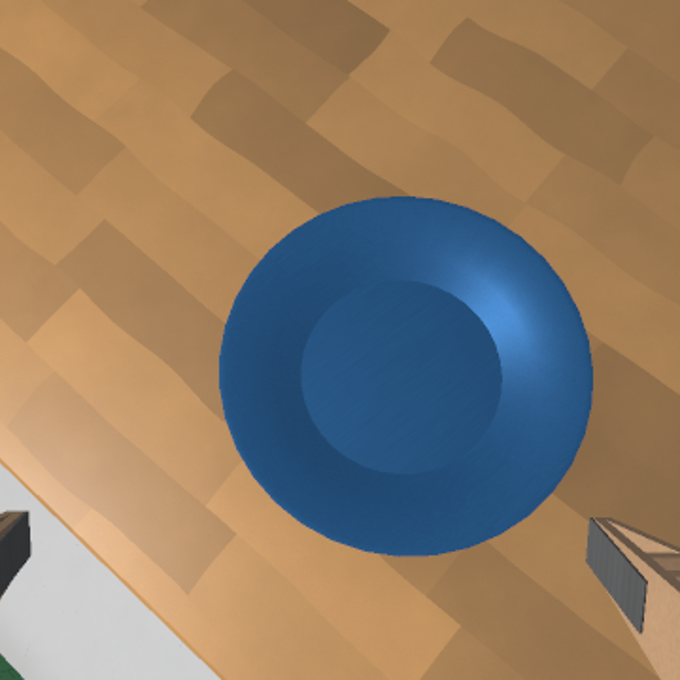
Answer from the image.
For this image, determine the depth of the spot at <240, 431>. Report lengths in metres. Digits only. 0.345
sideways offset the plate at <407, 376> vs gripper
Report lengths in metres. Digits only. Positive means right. 0.046
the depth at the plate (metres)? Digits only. 0.365
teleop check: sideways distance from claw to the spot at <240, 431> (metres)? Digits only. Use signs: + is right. -0.031
